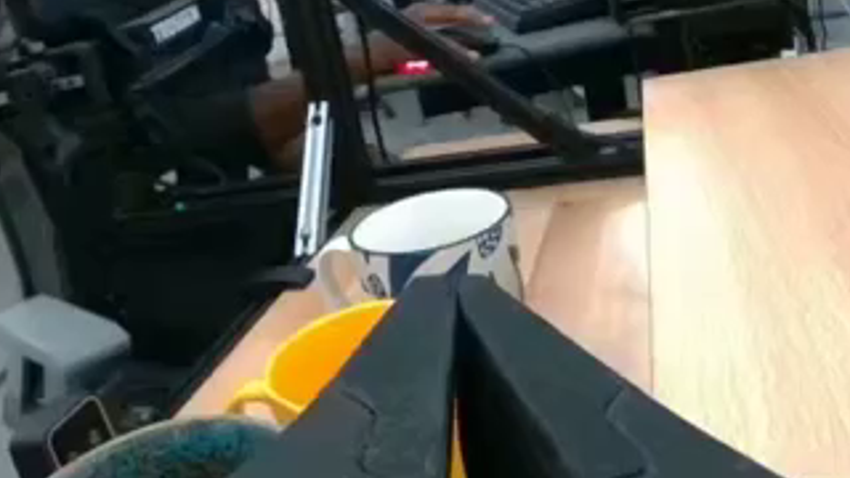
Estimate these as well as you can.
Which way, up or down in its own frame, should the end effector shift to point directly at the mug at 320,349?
down
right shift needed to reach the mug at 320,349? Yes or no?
no
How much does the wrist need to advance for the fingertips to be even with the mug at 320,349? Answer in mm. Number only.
231
